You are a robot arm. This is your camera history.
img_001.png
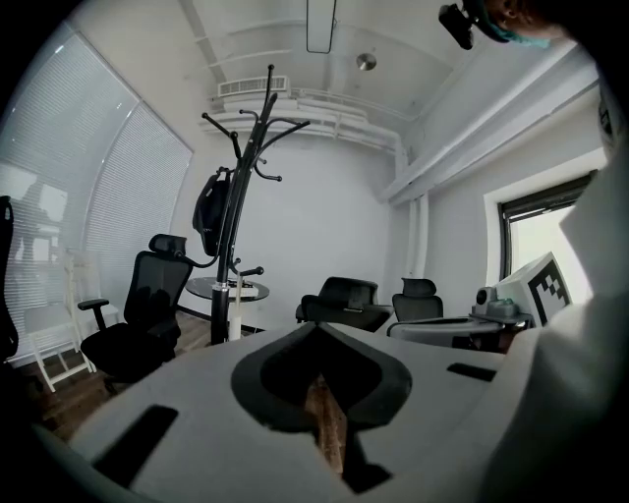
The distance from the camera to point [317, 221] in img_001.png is 6 ft.
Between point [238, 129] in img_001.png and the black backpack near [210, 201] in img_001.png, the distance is 7 ft.
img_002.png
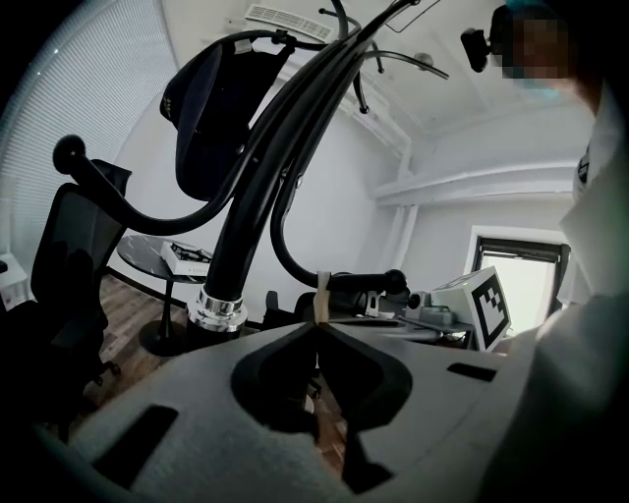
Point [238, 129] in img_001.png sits 5 ft from the camera.
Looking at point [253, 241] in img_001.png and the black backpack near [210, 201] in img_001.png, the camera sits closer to the black backpack near [210, 201] in img_001.png.
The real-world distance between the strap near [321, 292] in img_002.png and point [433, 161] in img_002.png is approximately 7 ft.
